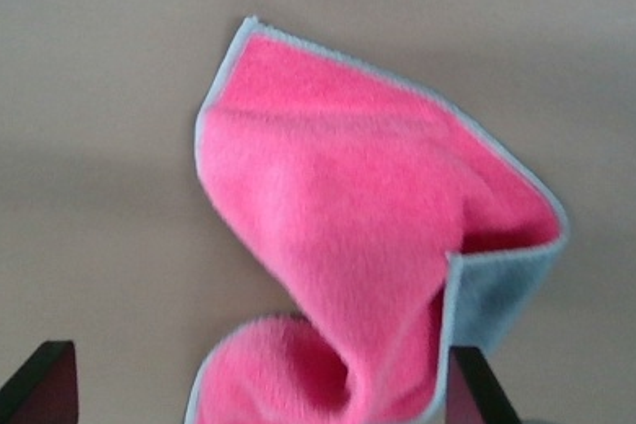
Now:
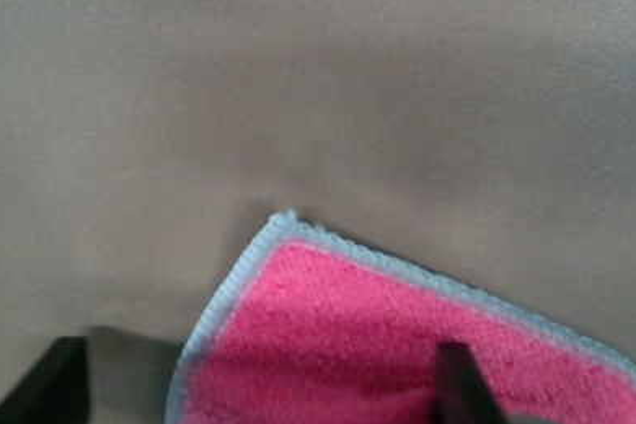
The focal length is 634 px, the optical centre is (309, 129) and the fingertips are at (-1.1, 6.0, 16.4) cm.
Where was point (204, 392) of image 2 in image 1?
[213, 121]
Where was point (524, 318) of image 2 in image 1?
[383, 74]
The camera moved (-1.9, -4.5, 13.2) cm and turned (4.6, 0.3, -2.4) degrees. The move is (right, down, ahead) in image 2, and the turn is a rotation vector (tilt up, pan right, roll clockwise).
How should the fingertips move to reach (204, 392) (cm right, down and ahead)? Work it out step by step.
Same point in image 1: (213, 121)
Lens distortion: small
Without the rotation = (213, 121) rotated by (-4.6, -0.3, 2.4) degrees = (209, 168)
Disparity in y = 168 - 392 = -224 px
Pixels from centre = 168 - 129 = 39 px
Depth = (focal length · move down - pixels from centre · move ahead) / disparity = (634 · (-4.5) - 39 · 13.2) / (-224) = (-2853 - 514.8) / (-224) = -3367.8 / (-224) = 15.0 cm
Right of the camera = (x - centre x) · depth / focal length = (204 - 309) · 15.0 / 634 = -2.5 cm
Down from the camera = (y - centre y) · depth / focal length = (392 - 129) · 15.0 / 634 = 6.2 cm
Offset = (right, down, depth) - fingertips = (-2.5, 6.2, 15.0) - (-1.1, 6.0, 16.4) = (-1.4, 0.2, -1.4) cm
Between the fingers? yes
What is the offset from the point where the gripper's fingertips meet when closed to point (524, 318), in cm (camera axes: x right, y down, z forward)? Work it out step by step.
Same point in image 1: (383, 74)
Lens distortion: small
Without the rotation = (383, 74) rotated by (-4.6, -0.3, 2.4) degrees = (381, 128)
Disparity in y = 128 - 318 = -190 px
Pixels from centre = 128 - 129 = -1 px
Depth = (focal length · move down - pixels from centre · move ahead) / disparity = (634 · (-4.5) - (-1) · 13.2) / (-190) = (-2853 - (-13.2)) / (-190) = -2839.8 / (-190) = 14.9 cm
Right of the camera = (x - centre x) · depth / focal length = (524 - 309) · 14.9 / 634 = 5.1 cm
Down from the camera = (y - centre y) · depth / focal length = (318 - 129) · 14.9 / 634 = 4.4 cm
Offset = (right, down, depth) - fingertips = (5.1, 4.4, 14.9) - (-1.1, 6.0, 16.4) = (6.2, -1.6, -1.5) cm
Between the fingers? no
